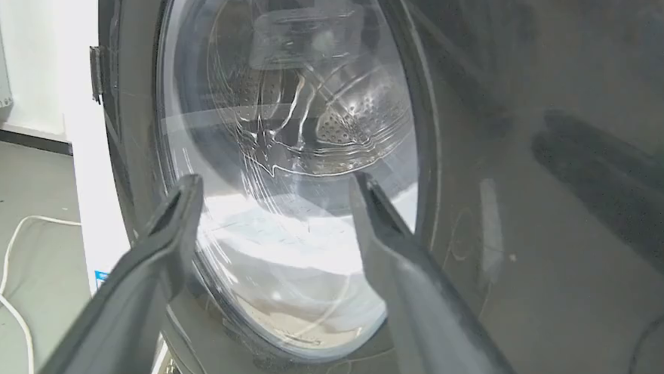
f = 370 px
What's the z-distance of the surface at [23, 242] from the camera? Roughly is fine. Don't use digits.
seventy-three centimetres
Which lies at the greater depth: the surface at [92, 244] or the surface at [16, 109]?
the surface at [16, 109]
Please tell me the depth of the surface at [78, 22] as seen from the camera. Roughly is fine. Don't use digits.
thirty-six centimetres
Which one's further back, the surface at [15, 364] or the surface at [42, 279]?
the surface at [42, 279]
Please give distance of the surface at [23, 242] from the surface at [92, 244]. Roughly is fine. Don't use digits.
thirty-nine centimetres
depth from camera for the surface at [13, 47]
Roughly is fine. Don't use digits.
eighty-nine centimetres
How far is it from the surface at [78, 22] over to the surface at [15, 364]? Roughly is fine. Don't use digits.
fifty-four centimetres
